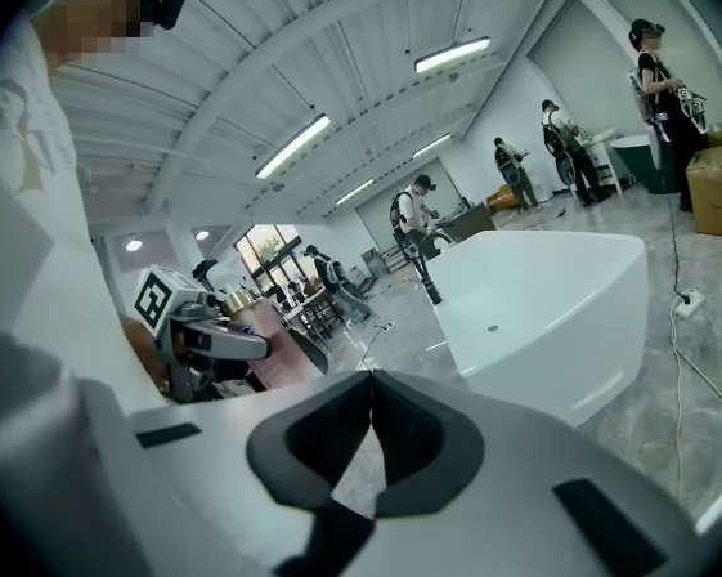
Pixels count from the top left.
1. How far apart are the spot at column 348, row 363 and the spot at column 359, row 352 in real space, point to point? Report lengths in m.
Around 0.20 m.
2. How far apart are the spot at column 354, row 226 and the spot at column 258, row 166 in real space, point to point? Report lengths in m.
Around 2.89 m.
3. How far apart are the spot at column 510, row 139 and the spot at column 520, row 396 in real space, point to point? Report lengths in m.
Around 5.34 m.
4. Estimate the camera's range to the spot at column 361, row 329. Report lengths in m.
Around 2.97 m.
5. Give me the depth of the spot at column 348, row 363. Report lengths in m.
Around 2.17 m.
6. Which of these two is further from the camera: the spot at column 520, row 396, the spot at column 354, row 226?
The spot at column 354, row 226.
